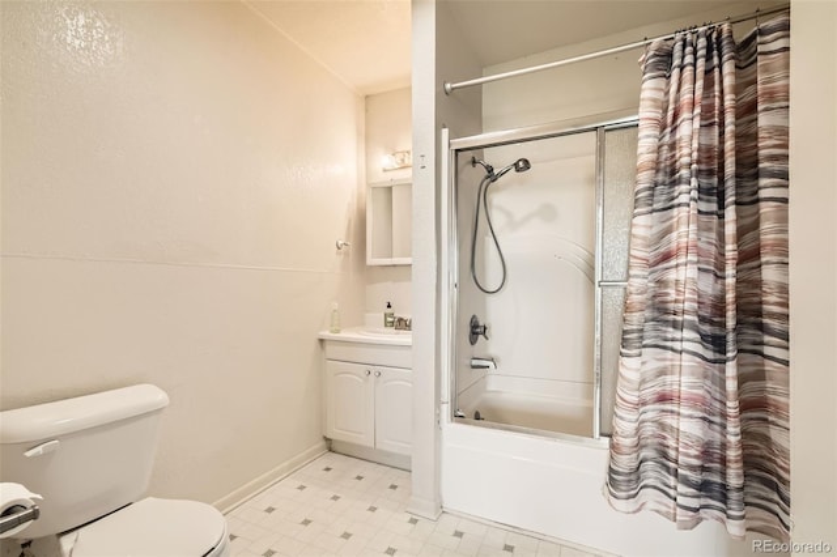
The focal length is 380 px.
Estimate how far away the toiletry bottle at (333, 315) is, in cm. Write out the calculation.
Edges: (336, 302), (334, 333)
True span ≈ 21.1 cm
Span in pixels = sqrt((336 - 334)^2 + (333 - 302)^2) = 31 px
Distance from the camera = focal length * true span / span in pixels = 380 * 21.1 / 31 = 258.6 cm
